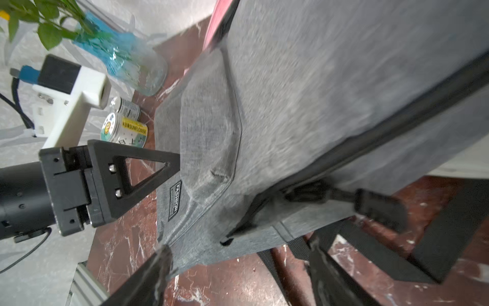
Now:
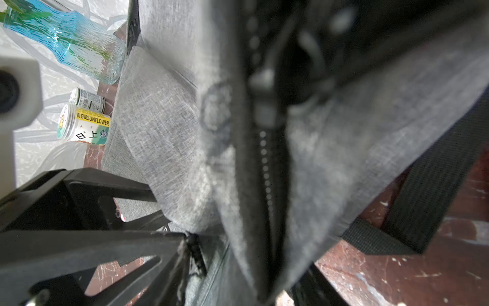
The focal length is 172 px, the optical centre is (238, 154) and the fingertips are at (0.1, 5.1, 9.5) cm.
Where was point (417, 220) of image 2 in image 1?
[436, 257]
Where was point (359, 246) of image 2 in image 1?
[388, 271]
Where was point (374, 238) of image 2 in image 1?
[402, 267]
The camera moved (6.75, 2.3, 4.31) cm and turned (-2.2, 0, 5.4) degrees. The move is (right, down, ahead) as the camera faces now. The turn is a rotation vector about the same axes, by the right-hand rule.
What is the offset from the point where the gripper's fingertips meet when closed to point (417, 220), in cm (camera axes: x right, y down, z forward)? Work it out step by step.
Match in image 1: (436, 257)
Lens distortion: small
Without the rotation = (436, 257) rotated by (2.2, 0, -5.4) degrees = (440, 230)
Parallax in x = 440 − 417 = 23 px
Pixels from centre = 440 − 238 = 202 px
Depth = (focal length × move right − pixels from centre × move ahead) ÷ parallax = (172 × 6.75 − 202 × 4.31) ÷ 23 = (1161 − 870.62) ÷ 23 = 290.38 ÷ 23 = 12.6 cm
Right of the camera ≈ 13.2 cm
Down from the camera ≈ 4.5 cm
From the fingertips = (right, down, depth) − fingertips = (13.2, 4.5, 12.6) − (0.1, 5.1, 9.5) = (13.1, -0.6, 3.1) cm
Would closing now pinch that exact spot? no
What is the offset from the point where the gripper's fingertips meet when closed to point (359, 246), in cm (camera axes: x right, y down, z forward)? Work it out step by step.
Match in image 1: (388, 271)
Lens distortion: small
Without the rotation = (388, 271) rotated by (2.2, 0, -5.4) degrees = (394, 247)
Parallax in x = 394 − 359 = 35 px
Pixels from centre = 394 − 238 = 156 px
Depth = (focal length × move right − pixels from centre × move ahead) ÷ parallax = (172 × 6.75 − 156 × 4.31) ÷ 35 = (1161 − 672.36) ÷ 35 = 488.64 ÷ 35 = 14.0 cm
Right of the camera ≈ 9.9 cm
Down from the camera ≈ 7.1 cm
From the fingertips = (right, down, depth) − fingertips = (9.9, 7.1, 14.0) − (0.1, 5.1, 9.5) = (9.8, 2.0, 4.5) cm
Would closing now pinch that exact spot? no
